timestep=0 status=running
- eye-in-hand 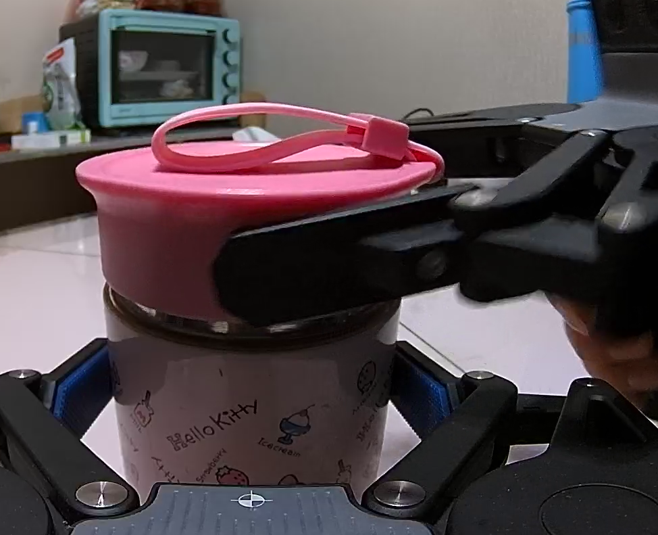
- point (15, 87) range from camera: 1002 mm.
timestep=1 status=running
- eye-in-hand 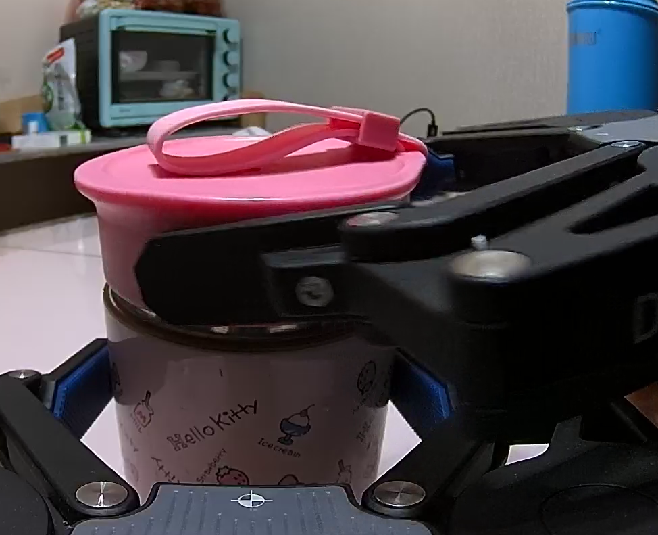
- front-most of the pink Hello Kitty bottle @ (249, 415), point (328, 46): The pink Hello Kitty bottle @ (249, 415).
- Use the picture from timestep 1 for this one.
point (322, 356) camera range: 101 mm.
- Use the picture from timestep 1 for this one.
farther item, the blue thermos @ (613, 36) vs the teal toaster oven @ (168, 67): The teal toaster oven.
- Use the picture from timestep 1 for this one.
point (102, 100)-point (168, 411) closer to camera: Point (168, 411).
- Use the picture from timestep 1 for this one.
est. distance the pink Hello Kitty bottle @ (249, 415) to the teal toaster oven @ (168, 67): 1227 mm.
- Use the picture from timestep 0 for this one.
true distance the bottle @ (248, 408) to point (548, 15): 1088 mm.
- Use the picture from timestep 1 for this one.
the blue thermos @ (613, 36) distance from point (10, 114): 1197 mm.
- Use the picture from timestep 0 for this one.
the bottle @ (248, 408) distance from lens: 106 mm.
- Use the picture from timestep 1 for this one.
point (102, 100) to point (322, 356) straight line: 1109 mm.
